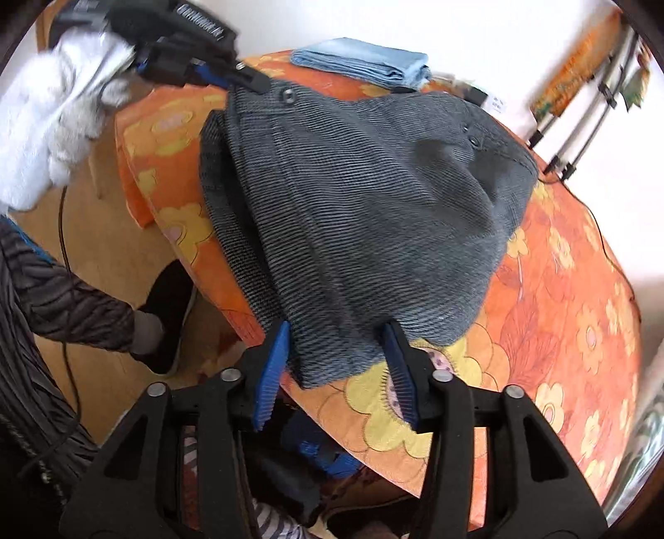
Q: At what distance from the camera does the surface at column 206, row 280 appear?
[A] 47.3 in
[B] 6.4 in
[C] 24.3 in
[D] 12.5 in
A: [B] 6.4 in
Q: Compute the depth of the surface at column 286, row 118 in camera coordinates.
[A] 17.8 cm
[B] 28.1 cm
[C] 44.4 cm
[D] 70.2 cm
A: [A] 17.8 cm
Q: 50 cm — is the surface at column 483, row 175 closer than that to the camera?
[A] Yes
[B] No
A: [A] Yes
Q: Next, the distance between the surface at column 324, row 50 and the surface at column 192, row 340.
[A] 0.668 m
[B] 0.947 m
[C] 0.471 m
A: [A] 0.668 m
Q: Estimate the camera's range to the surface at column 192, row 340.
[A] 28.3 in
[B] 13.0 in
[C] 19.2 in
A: [C] 19.2 in
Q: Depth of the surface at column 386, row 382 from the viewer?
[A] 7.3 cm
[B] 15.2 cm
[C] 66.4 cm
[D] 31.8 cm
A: [B] 15.2 cm
